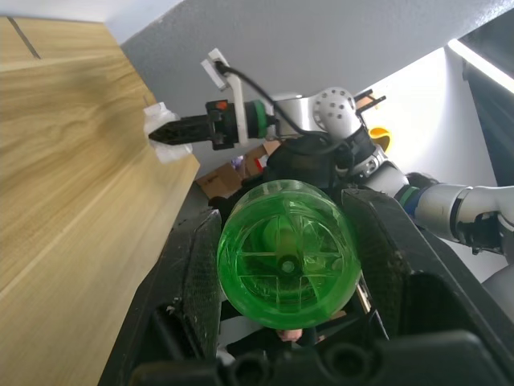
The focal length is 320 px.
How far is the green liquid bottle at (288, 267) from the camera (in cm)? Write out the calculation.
Real span ≈ 4.7 cm
Endpoints: (267, 182), (304, 327)
Apparent span = √((304 − 267)² + (327 − 182)²) = 150 px
Depth = focal length × real span / apparent span = 320 × 4.7 / 150 = 10.0 cm
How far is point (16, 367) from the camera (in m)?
0.229
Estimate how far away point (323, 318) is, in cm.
9.5
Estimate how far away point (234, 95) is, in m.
0.387
